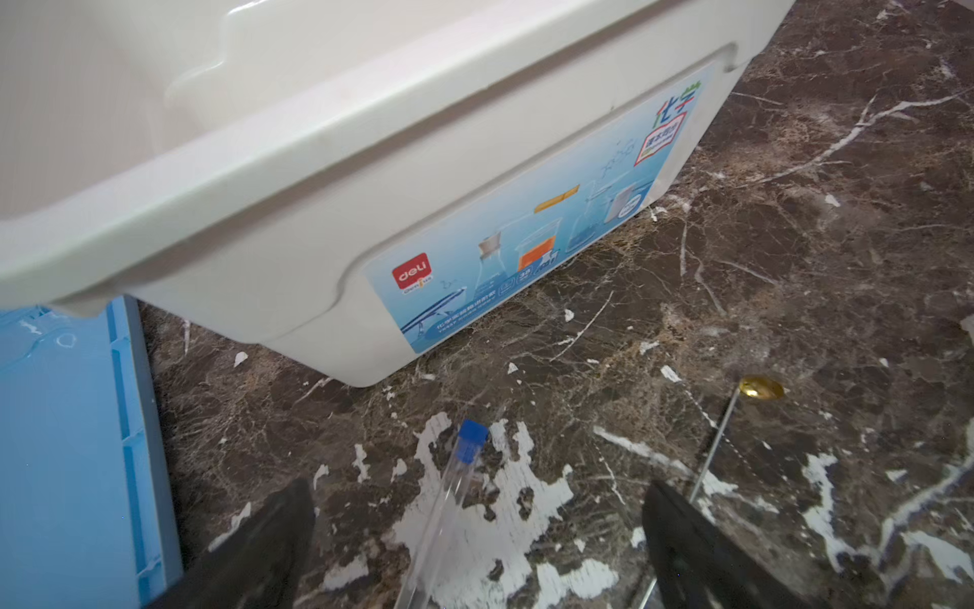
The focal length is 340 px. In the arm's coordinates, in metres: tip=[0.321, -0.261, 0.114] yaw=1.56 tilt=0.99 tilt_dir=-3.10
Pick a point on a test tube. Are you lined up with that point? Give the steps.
Test tube: at (438, 534)
Going straight down, the gripper lands at: (486, 508)
Offset right in the picture ≈ -0.027 m
Offset up in the picture ≈ -0.011 m
Picture right, in the arm's axes = (cos(yaw), sin(yaw)) = (cos(1.56), sin(1.56)) = (0.011, 1.000)
Picture up, in the arm's axes = (-sin(yaw), cos(yaw)) = (-1.000, 0.011)
Move = offset right × picture right + offset up × picture up = -0.027 × (0.011, 1.000) + (-0.011) × (-1.000, 0.011) = (0.011, -0.027) m
Goal = tip + move = (0.321, -0.261) + (0.011, -0.027) = (0.332, -0.288) m
Length of the move = √(0.011² + (-0.027)²) = 0.029 m
Lined up (within 0.02 m)? 0.029 ≥ 0.02, so no
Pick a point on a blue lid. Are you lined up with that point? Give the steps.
Blue lid: at (472, 430)
Going straight down, the gripper lands at: (486, 508)
Offset right in the picture ≈ -0.007 m
Offset up in the picture ≈ 0.036 m
Picture right, in the arm's axes = (cos(yaw), sin(yaw)) = (cos(1.56), sin(1.56)) = (0.011, 1.000)
Picture up, in the arm's axes = (-sin(yaw), cos(yaw)) = (-1.000, 0.011)
Move = offset right × picture right + offset up × picture up = -0.007 × (0.011, 1.000) + 0.036 × (-1.000, 0.011) = (-0.036, -0.007) m
Goal = tip + move = (0.321, -0.261) + (-0.036, -0.007) = (0.285, -0.268) m
Length of the move = √((-0.036)² + (-0.007)²) = 0.037 m
Lined up (within 0.02 m)? 0.037 ≥ 0.02, so no
